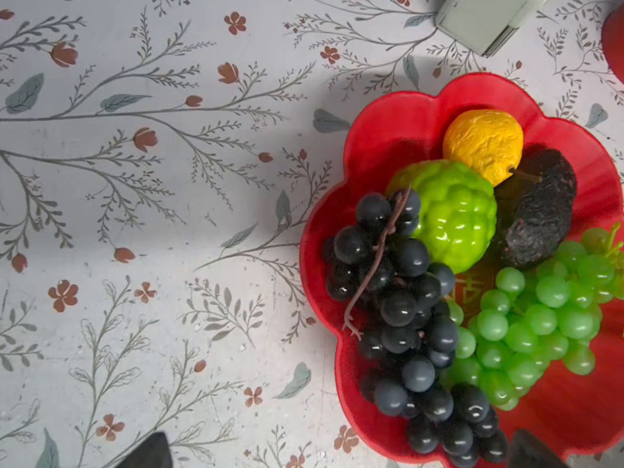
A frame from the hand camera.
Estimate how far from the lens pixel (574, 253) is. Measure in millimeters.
Roughly 230 mm.
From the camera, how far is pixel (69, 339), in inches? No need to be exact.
9 in.
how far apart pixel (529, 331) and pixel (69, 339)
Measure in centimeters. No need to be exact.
It's about 28 cm.
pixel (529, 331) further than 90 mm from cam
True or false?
true
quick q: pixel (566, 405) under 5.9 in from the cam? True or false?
false
